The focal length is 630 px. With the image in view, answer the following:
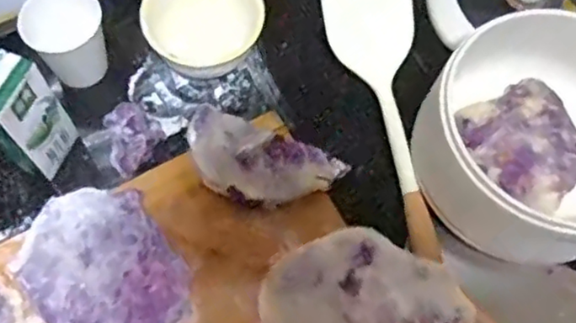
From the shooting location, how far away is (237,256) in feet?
1.79

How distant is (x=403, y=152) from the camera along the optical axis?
1.972 feet

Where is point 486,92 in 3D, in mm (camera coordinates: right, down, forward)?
(200, -70, 648)

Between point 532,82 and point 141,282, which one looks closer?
point 141,282

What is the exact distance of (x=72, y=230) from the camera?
0.55m

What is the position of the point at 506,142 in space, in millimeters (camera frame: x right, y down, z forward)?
(199, -17, 584)

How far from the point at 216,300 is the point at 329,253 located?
13.8 centimetres

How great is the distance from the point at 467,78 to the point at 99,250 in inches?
15.63

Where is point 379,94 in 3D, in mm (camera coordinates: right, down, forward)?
(90, -67, 632)

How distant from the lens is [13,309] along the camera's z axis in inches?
20.49

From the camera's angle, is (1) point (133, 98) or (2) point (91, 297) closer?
(2) point (91, 297)

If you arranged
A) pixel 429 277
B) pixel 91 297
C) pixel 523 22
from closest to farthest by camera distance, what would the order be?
pixel 429 277
pixel 91 297
pixel 523 22

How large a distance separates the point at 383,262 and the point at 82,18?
35.1cm

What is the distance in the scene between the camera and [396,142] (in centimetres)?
60.8

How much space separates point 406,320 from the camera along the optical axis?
40.7 centimetres

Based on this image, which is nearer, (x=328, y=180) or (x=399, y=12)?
(x=328, y=180)

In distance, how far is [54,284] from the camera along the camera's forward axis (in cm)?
52.4

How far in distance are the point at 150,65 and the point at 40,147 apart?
151 mm

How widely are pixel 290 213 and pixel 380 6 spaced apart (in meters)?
0.24

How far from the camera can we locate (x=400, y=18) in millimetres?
649

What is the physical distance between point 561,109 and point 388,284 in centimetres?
29.2

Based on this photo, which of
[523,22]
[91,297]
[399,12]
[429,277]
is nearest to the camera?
[429,277]

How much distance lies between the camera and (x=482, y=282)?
0.60 m
